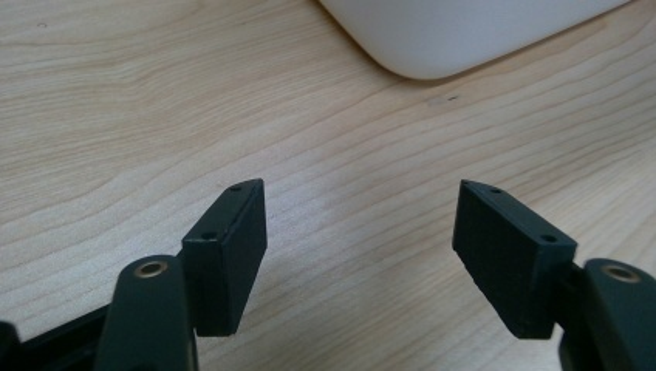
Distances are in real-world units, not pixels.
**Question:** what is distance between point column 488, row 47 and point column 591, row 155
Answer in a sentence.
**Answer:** The actual distance between point column 488, row 47 and point column 591, row 155 is close to 7.1 cm.

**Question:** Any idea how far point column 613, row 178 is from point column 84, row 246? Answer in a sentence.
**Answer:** The segment joining point column 613, row 178 and point column 84, row 246 has a length of 21.9 cm.

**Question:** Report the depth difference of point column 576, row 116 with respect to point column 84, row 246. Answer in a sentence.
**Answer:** Point column 576, row 116 sits deeper in the scene than point column 84, row 246, by 5.1 cm.

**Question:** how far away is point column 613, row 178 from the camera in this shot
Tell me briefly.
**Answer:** Point column 613, row 178 sits 15.1 cm from the camera.

